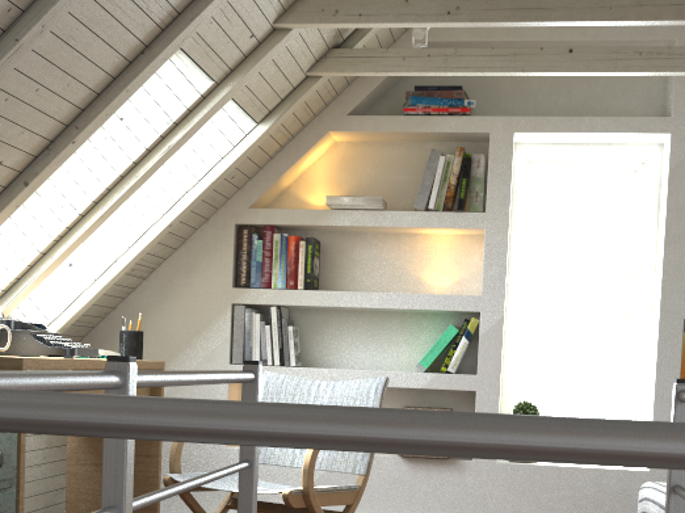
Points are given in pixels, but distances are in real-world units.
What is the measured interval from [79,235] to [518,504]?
2.06m

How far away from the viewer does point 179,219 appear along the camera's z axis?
14.7ft

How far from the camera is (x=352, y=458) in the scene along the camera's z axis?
3713mm

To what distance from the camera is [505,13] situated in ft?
12.0

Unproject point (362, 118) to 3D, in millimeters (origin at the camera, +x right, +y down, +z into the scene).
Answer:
(80, -549, 4863)

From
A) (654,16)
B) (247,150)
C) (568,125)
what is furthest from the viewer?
(568,125)

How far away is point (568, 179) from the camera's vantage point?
5084mm

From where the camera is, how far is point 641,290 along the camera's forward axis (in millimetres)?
4848

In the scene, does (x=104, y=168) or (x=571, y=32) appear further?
(x=571, y=32)

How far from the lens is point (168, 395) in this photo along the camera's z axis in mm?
4870

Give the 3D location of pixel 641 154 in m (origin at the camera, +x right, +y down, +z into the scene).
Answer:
(1.22, -0.40, 4.89)

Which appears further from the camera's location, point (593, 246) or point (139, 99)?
point (593, 246)

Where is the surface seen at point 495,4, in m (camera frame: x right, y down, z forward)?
(0.46, -0.75, 3.68)

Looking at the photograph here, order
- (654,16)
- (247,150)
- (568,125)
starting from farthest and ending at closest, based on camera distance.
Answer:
(568,125), (247,150), (654,16)

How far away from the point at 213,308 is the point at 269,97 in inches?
40.1

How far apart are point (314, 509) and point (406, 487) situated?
137 cm

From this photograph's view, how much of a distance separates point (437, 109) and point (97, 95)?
1.90 m

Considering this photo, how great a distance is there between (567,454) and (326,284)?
4467 millimetres

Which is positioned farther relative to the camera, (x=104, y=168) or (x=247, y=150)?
(x=247, y=150)

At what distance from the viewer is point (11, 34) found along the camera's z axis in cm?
265

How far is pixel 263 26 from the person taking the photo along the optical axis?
12.3 ft

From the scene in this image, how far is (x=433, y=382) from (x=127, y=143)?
1.65m

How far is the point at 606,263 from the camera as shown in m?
5.02
